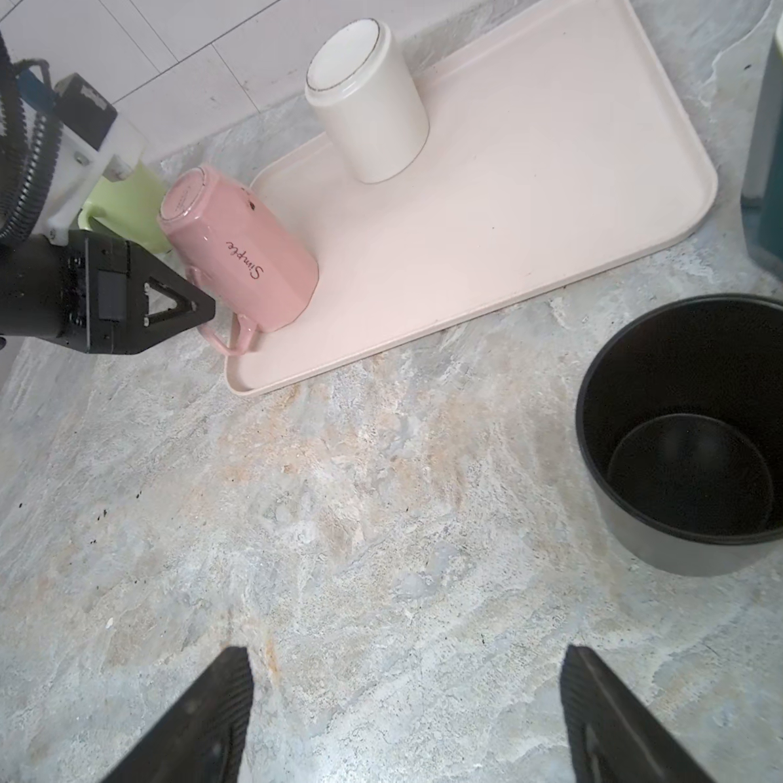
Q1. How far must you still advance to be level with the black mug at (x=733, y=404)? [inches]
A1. 4.7 inches or so.

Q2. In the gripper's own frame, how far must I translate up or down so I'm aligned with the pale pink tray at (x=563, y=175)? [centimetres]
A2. The up/down move of the end effector in its own frame that lines it up with the pale pink tray at (x=563, y=175) is 9.0 centimetres up.

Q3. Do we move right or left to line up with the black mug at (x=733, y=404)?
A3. Hmm, right.

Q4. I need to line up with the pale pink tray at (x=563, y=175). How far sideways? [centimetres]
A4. I'd say 11.1 centimetres to the right.

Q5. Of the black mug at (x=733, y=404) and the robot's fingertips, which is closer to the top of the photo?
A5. The black mug at (x=733, y=404) is nearer the top of the photo than the robot's fingertips.

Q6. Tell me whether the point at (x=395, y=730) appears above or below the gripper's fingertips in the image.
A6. In the image, the point at (x=395, y=730) is below the gripper's fingertips.

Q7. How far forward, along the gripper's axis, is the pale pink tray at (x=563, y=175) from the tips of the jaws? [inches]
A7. The pale pink tray at (x=563, y=175) is 11.7 inches ahead.

